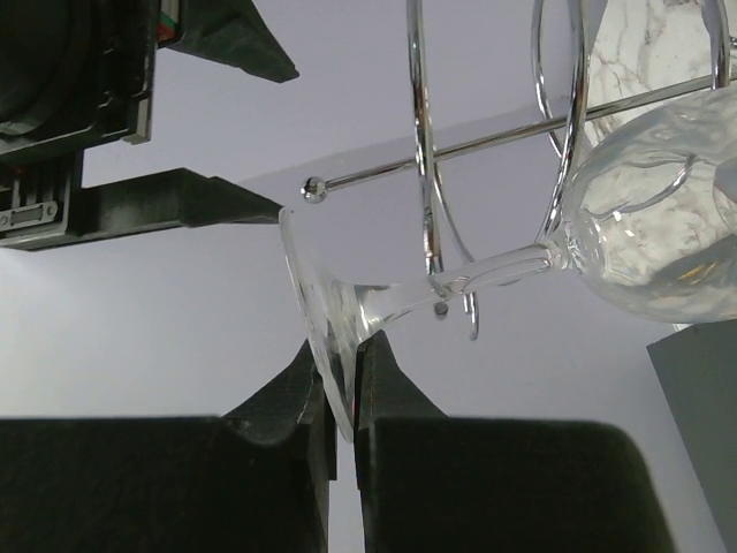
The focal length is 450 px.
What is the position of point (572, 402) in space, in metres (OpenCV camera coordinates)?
(0.222, 0.133, 0.497)

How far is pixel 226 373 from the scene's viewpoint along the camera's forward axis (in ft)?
1.90

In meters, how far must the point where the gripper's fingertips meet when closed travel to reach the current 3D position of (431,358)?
0.41

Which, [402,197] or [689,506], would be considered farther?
[402,197]

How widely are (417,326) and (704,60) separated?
37.5cm

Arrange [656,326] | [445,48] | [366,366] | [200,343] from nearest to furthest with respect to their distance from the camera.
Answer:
[366,366]
[656,326]
[445,48]
[200,343]

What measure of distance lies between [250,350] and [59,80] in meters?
0.46

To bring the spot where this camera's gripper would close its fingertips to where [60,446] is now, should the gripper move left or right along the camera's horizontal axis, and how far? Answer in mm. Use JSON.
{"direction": "left", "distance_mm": 16}

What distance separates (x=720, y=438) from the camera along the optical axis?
0.38 m

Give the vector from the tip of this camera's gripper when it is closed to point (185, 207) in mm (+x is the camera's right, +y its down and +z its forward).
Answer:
(-62, -46, 17)

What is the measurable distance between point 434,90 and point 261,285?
351 mm

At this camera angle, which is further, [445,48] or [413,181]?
[413,181]

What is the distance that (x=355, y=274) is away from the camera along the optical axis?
1.965 ft

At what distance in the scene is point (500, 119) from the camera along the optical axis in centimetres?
65.8

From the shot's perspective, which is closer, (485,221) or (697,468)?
(697,468)

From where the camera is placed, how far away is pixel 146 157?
2.067ft

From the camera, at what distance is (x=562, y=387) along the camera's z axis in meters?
0.51

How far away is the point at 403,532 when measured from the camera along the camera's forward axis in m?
0.03

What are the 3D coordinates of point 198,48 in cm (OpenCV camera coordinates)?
(-8.7, -11.7, 22.5)

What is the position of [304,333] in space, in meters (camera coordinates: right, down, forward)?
(-0.086, 0.065, 0.577)

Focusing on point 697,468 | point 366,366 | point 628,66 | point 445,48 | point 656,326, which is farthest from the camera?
point 445,48

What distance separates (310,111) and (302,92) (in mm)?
32

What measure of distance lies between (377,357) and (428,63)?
1.789ft

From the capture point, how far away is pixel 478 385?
0.52 metres

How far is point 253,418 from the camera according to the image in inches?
2.97

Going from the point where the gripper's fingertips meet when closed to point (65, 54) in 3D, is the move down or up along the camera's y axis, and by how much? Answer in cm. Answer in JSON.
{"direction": "up", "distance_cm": 9.6}

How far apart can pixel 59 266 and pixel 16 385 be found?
18.2cm
